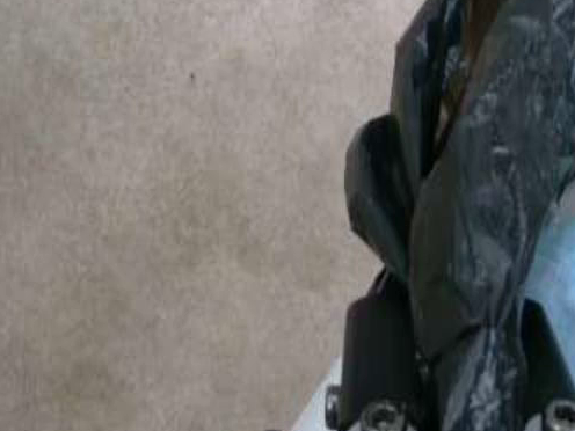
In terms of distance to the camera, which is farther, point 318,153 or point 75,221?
point 318,153

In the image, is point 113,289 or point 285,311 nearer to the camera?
point 113,289

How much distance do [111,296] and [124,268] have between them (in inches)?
0.98

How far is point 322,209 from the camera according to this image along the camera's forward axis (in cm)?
67.3

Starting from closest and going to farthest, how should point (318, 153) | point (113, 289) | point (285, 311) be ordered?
point (113, 289)
point (285, 311)
point (318, 153)

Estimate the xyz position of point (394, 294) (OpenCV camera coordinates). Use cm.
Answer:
(2.5, 1.4, 12.7)

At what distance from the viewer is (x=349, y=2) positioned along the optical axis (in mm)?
859

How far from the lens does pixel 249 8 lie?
0.760m

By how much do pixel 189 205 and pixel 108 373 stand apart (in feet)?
0.511

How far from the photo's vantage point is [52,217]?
1.779 feet

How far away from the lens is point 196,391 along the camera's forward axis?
1.721 feet

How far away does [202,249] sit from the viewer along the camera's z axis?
588 mm

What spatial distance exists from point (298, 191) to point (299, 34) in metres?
0.197

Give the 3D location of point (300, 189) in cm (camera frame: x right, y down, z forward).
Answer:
(2.0, -2.2, 67.1)

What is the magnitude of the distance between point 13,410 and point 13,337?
0.151 ft

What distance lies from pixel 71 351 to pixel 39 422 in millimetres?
49

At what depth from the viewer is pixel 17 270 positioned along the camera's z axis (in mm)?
511

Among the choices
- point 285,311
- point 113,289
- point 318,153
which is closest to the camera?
point 113,289

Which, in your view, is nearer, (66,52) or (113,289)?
(113,289)

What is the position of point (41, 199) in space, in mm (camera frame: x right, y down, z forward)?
(-211, -8, 545)

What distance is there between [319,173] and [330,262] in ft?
0.305

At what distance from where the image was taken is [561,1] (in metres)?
0.118

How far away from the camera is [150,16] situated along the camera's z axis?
2.251 ft
